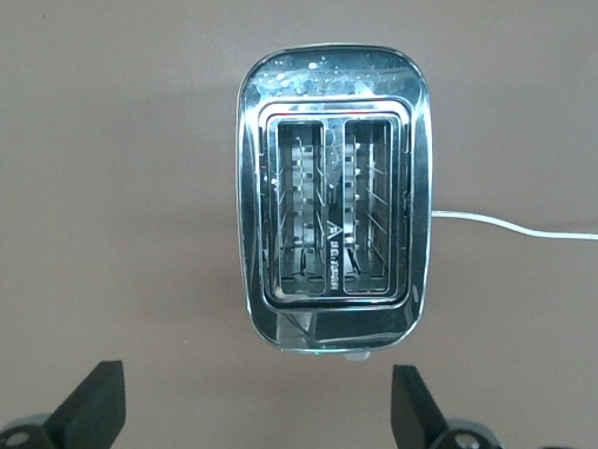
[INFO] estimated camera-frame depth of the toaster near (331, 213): 36.4 cm
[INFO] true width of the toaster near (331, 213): 15.5 cm
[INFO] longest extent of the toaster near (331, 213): 24.7 cm
